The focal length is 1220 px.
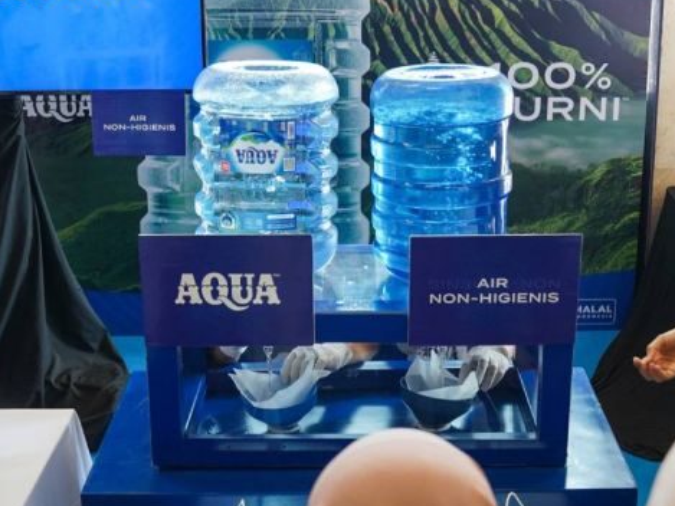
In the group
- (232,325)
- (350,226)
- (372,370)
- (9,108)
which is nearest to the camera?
(232,325)

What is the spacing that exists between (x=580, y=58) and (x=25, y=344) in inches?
120

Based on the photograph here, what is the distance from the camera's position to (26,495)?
10.8 feet

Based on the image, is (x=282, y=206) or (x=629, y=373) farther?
(x=629, y=373)

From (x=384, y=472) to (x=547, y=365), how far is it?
1.42m

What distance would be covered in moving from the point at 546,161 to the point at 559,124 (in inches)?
7.9

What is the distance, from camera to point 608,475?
2.93 metres

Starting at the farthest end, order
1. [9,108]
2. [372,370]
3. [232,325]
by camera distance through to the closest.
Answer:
1. [9,108]
2. [372,370]
3. [232,325]

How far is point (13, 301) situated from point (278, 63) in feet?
6.63

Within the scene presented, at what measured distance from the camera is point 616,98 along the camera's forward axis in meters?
6.20

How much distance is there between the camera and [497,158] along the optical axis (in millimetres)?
3683

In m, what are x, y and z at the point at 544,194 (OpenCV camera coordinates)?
(1.07, -0.30, 6.31)

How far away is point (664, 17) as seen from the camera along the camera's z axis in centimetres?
620

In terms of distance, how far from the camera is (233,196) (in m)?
3.43

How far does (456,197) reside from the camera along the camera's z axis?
344 centimetres

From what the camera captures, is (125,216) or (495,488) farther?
(125,216)

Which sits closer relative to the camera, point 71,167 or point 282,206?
point 282,206

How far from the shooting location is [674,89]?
6.29 meters

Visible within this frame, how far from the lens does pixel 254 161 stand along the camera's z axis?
2958mm

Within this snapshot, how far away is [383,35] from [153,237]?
12.0 ft

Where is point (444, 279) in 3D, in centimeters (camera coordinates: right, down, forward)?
(23, 6, 268)

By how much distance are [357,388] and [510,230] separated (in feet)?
12.1

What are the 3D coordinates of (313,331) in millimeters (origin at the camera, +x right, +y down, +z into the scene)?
(-56, 178, 2752)
